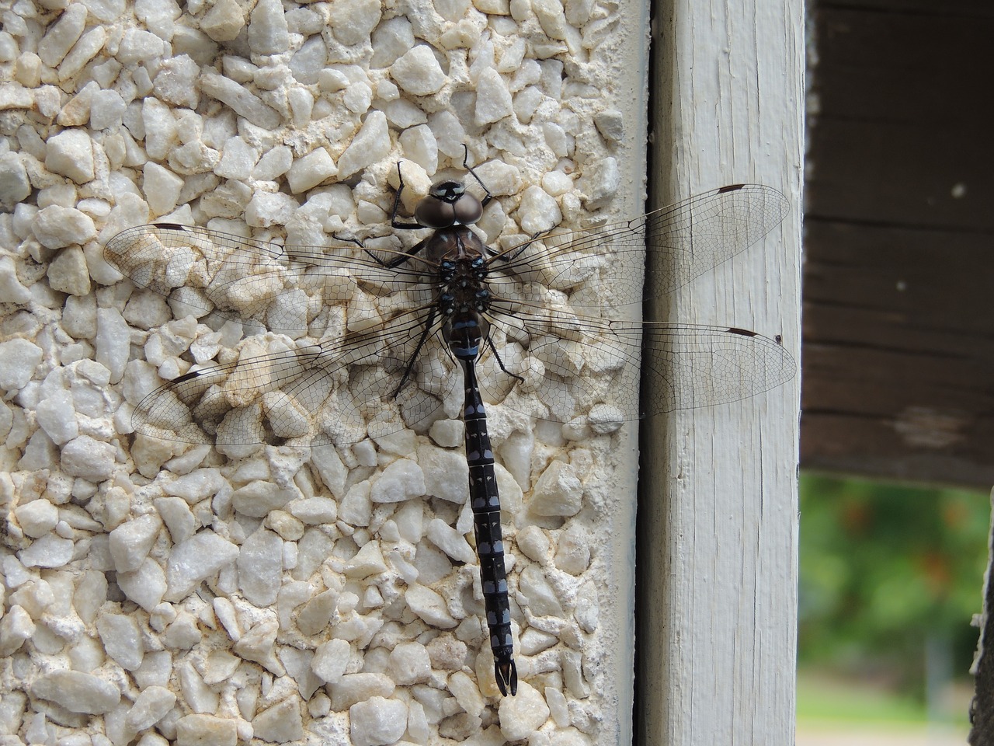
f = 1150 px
The white pebble at x=77, y=691 has a width of 0.5 cm.
The dragonfly has a width of 9.0 cm.
The object referred to as the white pebble at x=77, y=691 is roughly 1.1 cm long.
The white pebble at x=77, y=691 has a depth from the camera of 14.6 cm.
